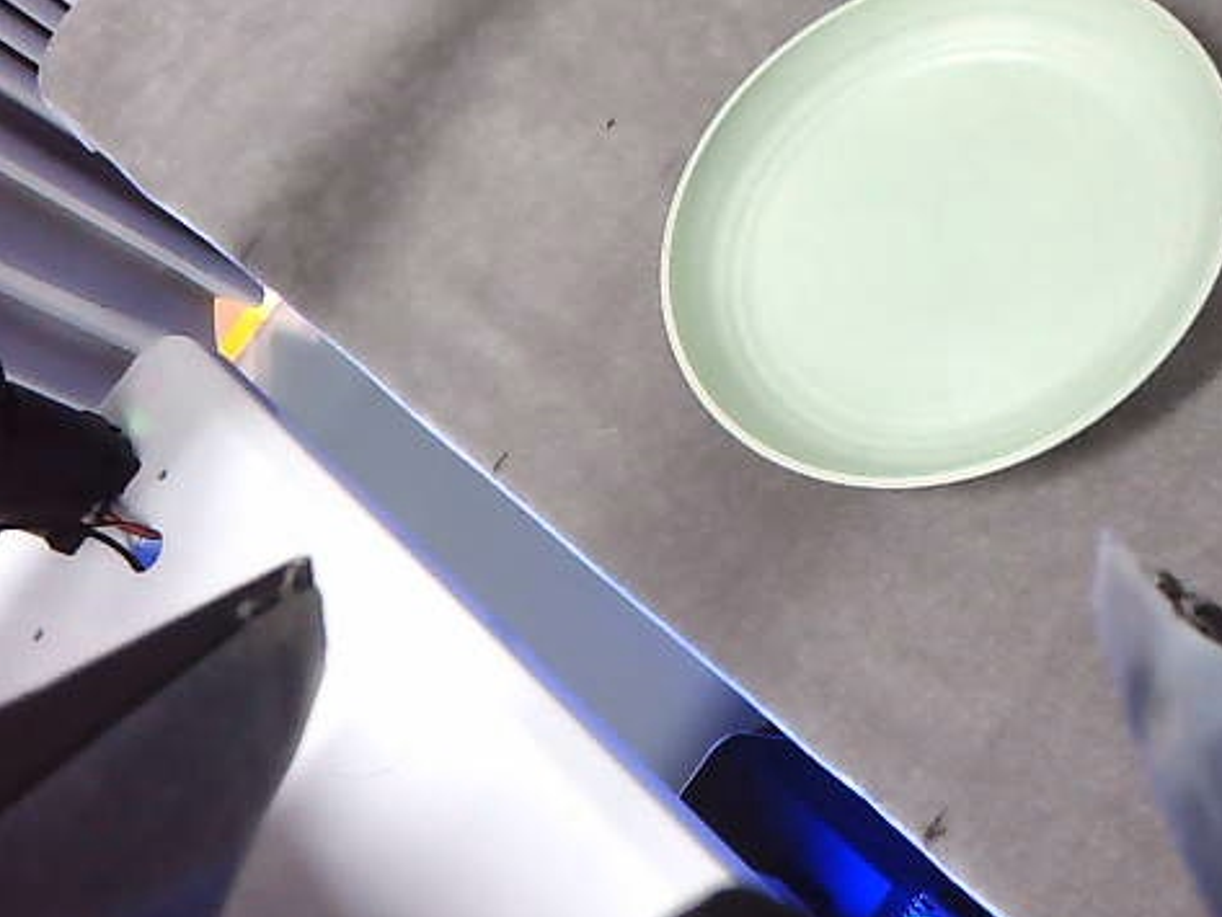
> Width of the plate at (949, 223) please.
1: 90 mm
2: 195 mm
2
